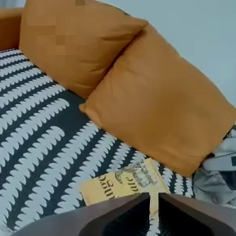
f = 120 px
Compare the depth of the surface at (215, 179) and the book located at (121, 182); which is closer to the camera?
the book located at (121, 182)

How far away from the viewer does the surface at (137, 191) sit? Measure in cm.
approx. 30.1 centimetres

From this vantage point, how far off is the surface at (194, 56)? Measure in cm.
approx. 42.0 centimetres

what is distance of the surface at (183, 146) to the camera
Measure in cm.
approx. 38.7 centimetres

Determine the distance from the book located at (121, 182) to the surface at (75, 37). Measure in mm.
approx. 429 millimetres

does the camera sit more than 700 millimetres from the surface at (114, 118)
nope

